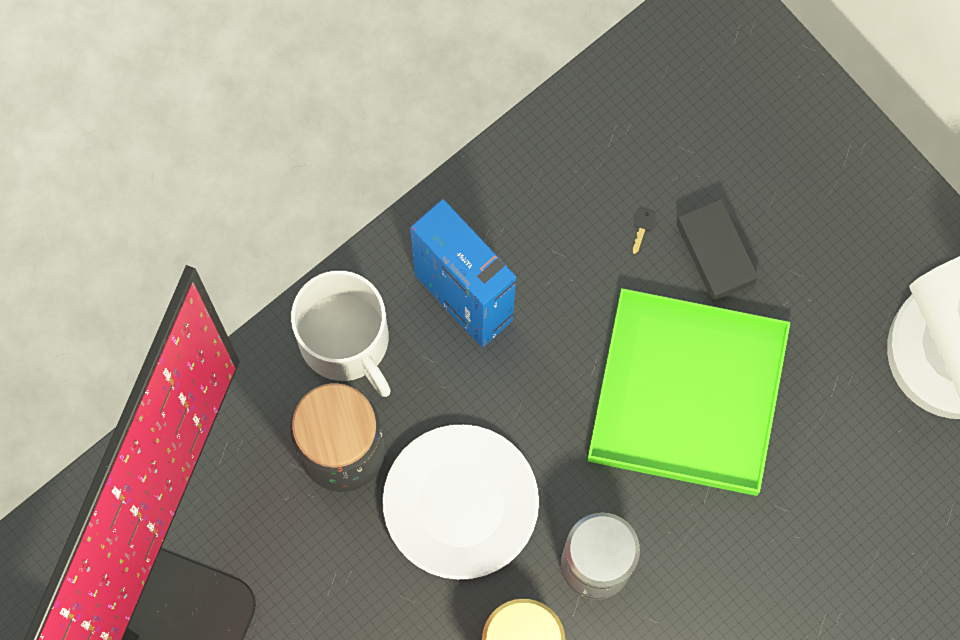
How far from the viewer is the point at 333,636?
2190mm

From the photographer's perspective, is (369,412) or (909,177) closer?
(369,412)

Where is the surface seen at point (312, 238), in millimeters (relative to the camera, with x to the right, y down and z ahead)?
(-229, -111, 3207)

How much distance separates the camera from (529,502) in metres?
2.200

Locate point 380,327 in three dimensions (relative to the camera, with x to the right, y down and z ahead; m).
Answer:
(-0.095, 0.007, 2.251)

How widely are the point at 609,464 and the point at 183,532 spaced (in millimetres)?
407

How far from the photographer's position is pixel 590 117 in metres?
2.302

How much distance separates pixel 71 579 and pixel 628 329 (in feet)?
2.302

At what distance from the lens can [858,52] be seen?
2.436 metres

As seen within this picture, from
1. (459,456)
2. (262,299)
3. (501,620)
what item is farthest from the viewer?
(262,299)

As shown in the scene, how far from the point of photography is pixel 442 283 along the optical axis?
85.34 inches

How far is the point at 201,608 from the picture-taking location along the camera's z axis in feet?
7.170

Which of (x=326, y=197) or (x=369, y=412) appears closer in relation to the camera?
(x=369, y=412)

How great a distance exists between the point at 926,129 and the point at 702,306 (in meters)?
0.362

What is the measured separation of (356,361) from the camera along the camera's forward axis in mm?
2171

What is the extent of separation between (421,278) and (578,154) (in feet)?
0.659

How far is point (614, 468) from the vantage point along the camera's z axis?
2.226 metres

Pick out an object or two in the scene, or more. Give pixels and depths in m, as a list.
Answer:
- tray (689,392): 2.239 m
- key (642,226): 2.275 m
